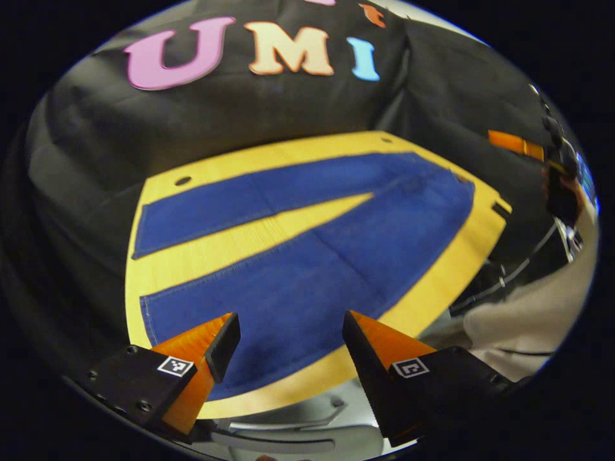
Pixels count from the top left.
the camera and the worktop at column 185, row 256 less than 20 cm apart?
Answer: no
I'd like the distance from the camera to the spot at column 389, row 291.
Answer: Its depth is about 22.2 cm.
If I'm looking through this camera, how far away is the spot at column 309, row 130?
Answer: The spot at column 309, row 130 sits about 67.0 cm away.
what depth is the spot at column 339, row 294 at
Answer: Somewhere near 22.3 cm.
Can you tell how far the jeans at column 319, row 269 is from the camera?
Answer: 25.2 cm or so.
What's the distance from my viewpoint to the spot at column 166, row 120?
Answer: Estimated at 42.6 cm.
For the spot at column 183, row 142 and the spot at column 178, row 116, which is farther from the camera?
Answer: The spot at column 183, row 142 is further.
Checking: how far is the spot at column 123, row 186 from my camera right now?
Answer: Close to 47.2 cm.
